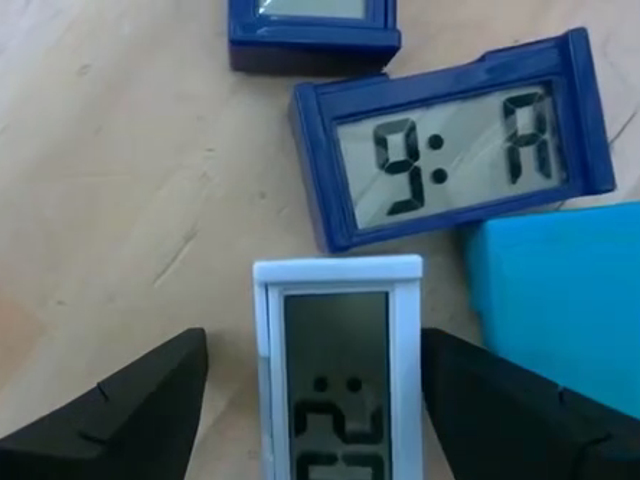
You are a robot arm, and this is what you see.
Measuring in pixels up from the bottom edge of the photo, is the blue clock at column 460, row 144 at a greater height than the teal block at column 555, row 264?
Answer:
yes
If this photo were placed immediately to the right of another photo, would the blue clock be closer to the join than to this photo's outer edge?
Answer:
no
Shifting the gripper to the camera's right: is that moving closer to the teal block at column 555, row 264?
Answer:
yes
